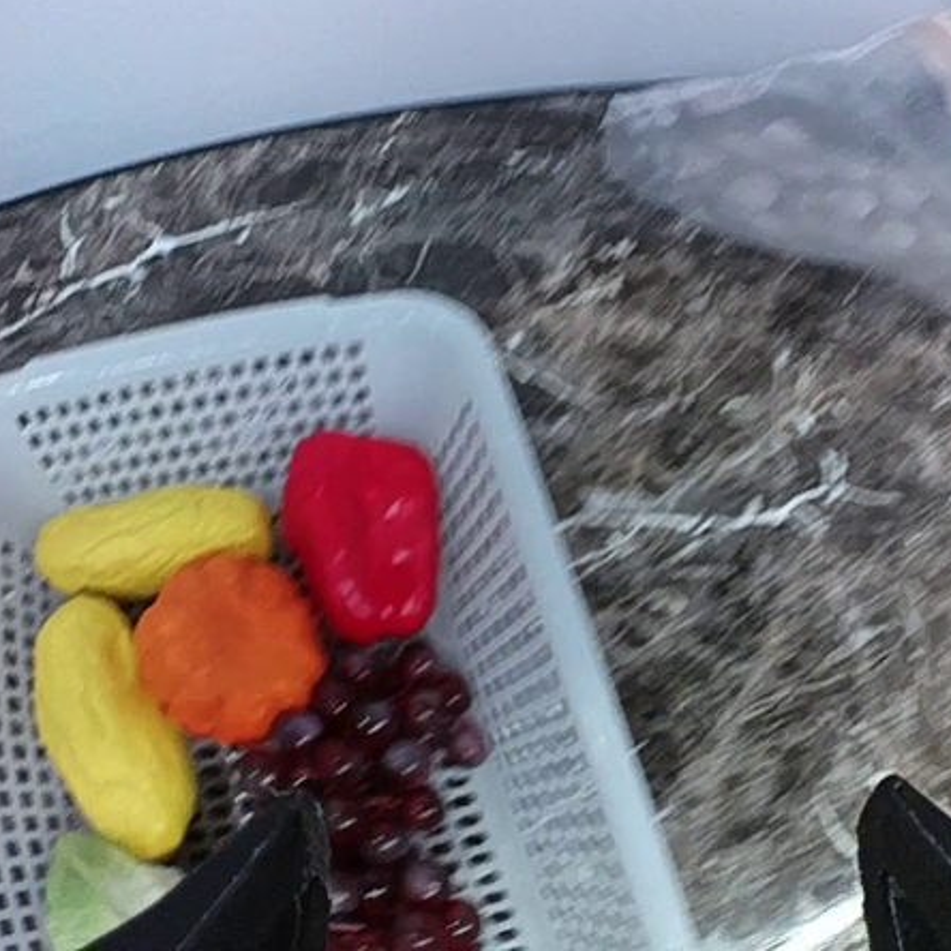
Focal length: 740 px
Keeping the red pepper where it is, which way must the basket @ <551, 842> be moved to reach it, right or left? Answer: left
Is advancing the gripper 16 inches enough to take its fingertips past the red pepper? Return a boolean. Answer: True
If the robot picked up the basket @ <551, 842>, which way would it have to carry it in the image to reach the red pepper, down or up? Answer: up
